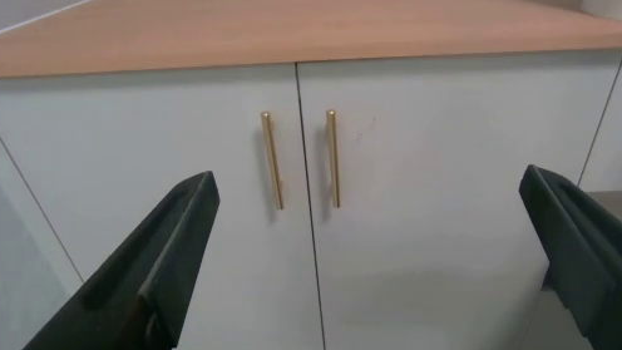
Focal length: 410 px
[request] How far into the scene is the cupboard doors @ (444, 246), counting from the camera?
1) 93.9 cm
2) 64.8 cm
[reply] 2) 64.8 cm
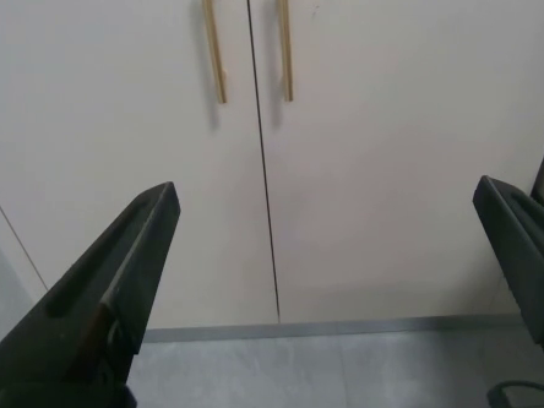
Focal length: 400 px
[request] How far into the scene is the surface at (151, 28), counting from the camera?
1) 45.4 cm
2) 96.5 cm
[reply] 1) 45.4 cm
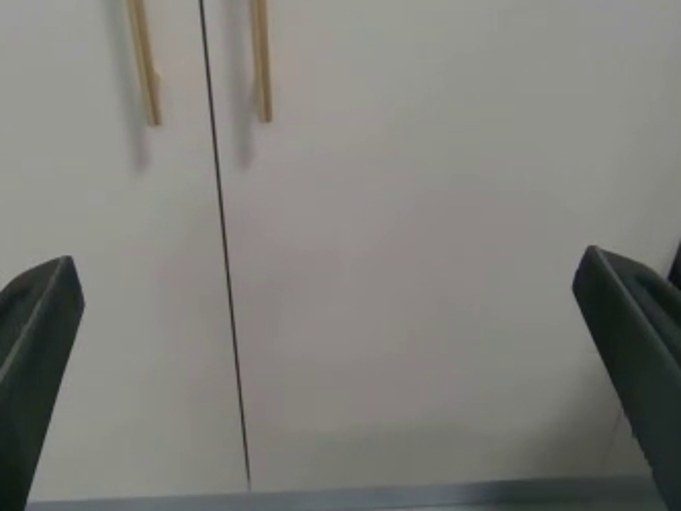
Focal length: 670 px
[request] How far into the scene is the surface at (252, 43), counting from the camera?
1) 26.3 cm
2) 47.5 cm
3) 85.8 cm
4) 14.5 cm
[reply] 2) 47.5 cm
